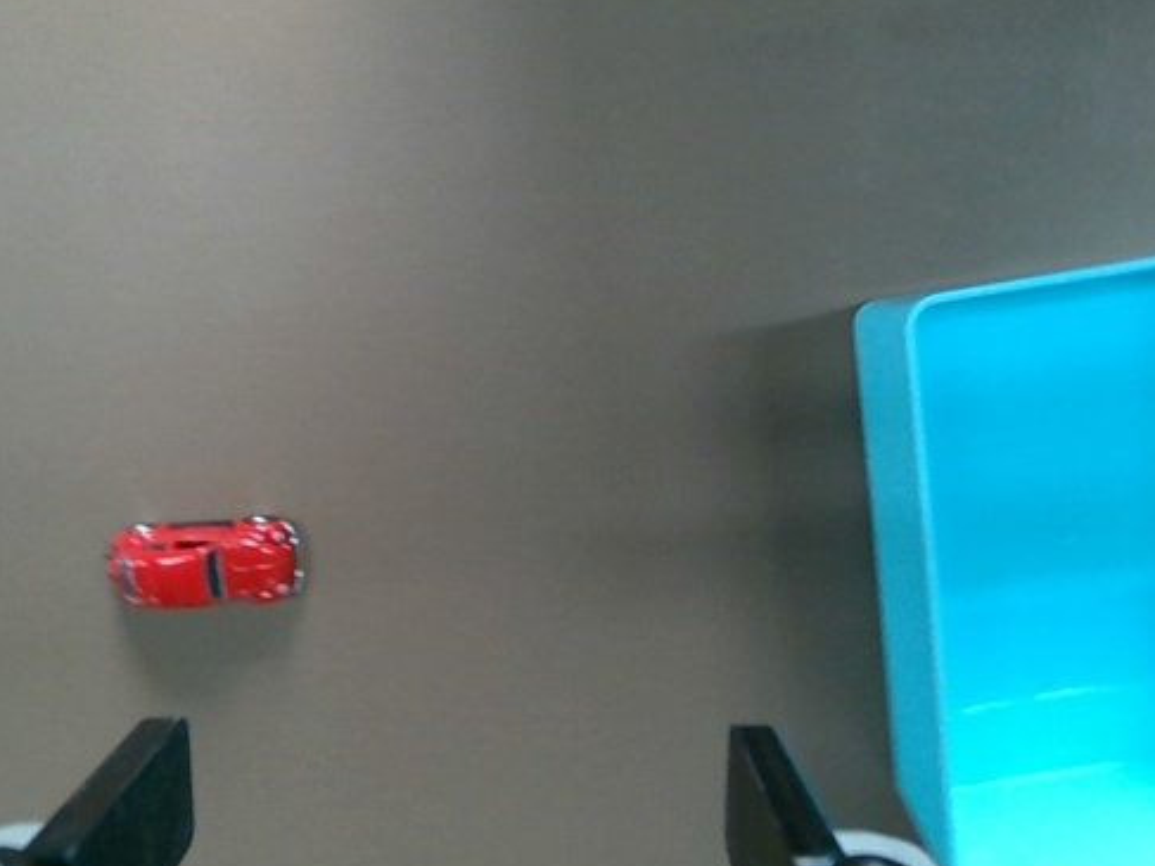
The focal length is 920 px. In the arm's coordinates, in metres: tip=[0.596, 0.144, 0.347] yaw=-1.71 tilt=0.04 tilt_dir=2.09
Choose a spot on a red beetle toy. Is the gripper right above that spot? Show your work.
Red beetle toy: at (219, 561)
Spot straight below the gripper: (524, 430)
Gap right in the image: about -0.151 m
Gap up in the image: about -0.055 m
Image right, in the arm's axes = (cos(yaw), sin(yaw)) = (cos(-1.71), sin(-1.71)) = (-0.139, -0.990)
Image up, in the arm's axes = (-sin(yaw), cos(yaw)) = (0.990, -0.139)
Move = gap right * image right + gap up * image up = -0.151 * (-0.139, -0.990) + (-0.055) * (0.990, -0.139) = (-0.033, 0.157) m
New position = tip + move = (0.596, 0.144) + (-0.033, 0.157) = (0.563, 0.301) m
Length of the move = sqrt((-0.033)^2 + 0.157^2) = 0.160 m
Lined up (within 0.02 m)? 0.160 >= 0.02, so no
